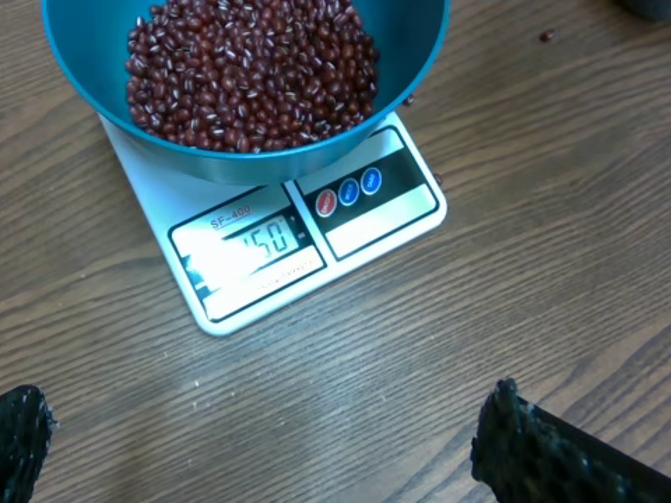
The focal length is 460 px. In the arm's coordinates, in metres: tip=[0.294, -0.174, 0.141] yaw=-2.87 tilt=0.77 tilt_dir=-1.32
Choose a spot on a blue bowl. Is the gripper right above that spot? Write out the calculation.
Blue bowl: pixel (88, 23)
Spot straight below the gripper: (263, 406)
Error right in the picture ≈ -0.085 m
Error up in the picture ≈ 0.172 m
Picture right, in the arm's axes = (cos(yaw), sin(yaw)) = (cos(-2.87), sin(-2.87)) = (-0.963, -0.268)
Picture up, in the arm's axes = (-sin(yaw), cos(yaw)) = (0.268, -0.963)
Move = error right × picture right + error up × picture up = -0.085 × (-0.963, -0.268) + 0.172 × (0.268, -0.963) = (0.128, -0.143) m
New position = tip + move = (0.294, -0.174) + (0.128, -0.143) = (0.422, -0.317) m
Length of the move = √(0.128² + (-0.143)²) = 0.192 m
Lined up (within 0.02 m)? 0.192 ≥ 0.02, so no
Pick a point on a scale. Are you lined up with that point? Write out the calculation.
Scale: pixel (259, 243)
Spot straight below the gripper: (263, 406)
Error right in the picture ≈ -0.003 m
Error up in the picture ≈ 0.082 m
Picture right, in the arm's axes = (cos(yaw), sin(yaw)) = (cos(-2.87), sin(-2.87)) = (-0.963, -0.268)
Picture up, in the arm's axes = (-sin(yaw), cos(yaw)) = (0.268, -0.963)
Move = error right × picture right + error up × picture up = -0.003 × (-0.963, -0.268) + 0.082 × (0.268, -0.963) = (0.025, -0.078) m
New position = tip + move = (0.294, -0.174) + (0.025, -0.078) = (0.319, -0.252) m
Length of the move = √(0.025² + (-0.078)²) = 0.082 m
Lined up (within 0.02 m)? 0.082 ≥ 0.02, so no
